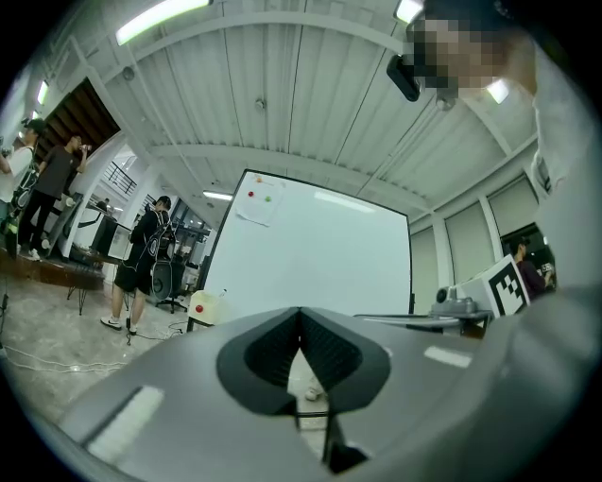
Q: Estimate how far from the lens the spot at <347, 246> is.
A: 28.7 in.
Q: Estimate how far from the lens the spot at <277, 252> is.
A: 26.2 in.
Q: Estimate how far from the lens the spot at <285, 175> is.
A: 87.4 in.
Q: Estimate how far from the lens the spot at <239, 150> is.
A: 69.7 in.
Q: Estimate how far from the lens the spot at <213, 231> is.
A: 138.8 in.
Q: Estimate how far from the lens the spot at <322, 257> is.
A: 27.2 in.
